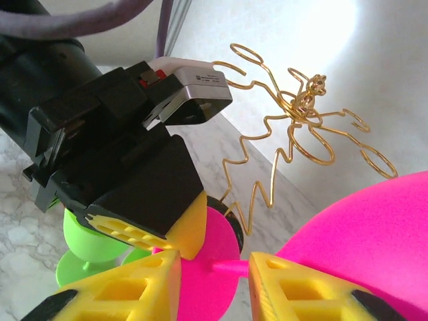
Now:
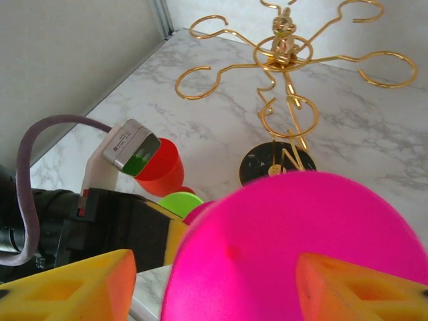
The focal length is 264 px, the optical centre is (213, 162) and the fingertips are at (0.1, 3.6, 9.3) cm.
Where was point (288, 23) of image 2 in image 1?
[322, 85]
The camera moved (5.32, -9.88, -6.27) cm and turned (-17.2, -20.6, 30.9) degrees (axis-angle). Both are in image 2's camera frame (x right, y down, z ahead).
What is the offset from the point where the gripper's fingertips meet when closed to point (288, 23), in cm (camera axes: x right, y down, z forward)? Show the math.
Same point in image 1: (322, 85)
Lens distortion: small
Without the rotation = (322, 85) rotated by (17.2, 20.6, -30.9) degrees = (379, -147)
Disparity in y = -147 - 23 = -170 px
Pixels from centre = -147 - 162 = -309 px
Depth = (focal length × move down - pixels from centre × move ahead) / disparity = (264 × (-9.88) - (-309) × (-6.27)) / (-170) = (-2608.32 - 1937.43) / (-170) = -4545.75 / (-170) = 26.7 cm
Right of the camera ≈ 7.7 cm
Down from the camera ≈ -14.2 cm
From the fingertips = (right, down, depth) - fingertips = (7.7, -14.2, 26.7) - (0.1, 3.6, 9.3) = (7.6, -17.8, 17.4) cm
Would closing now pinch that exact spot? no
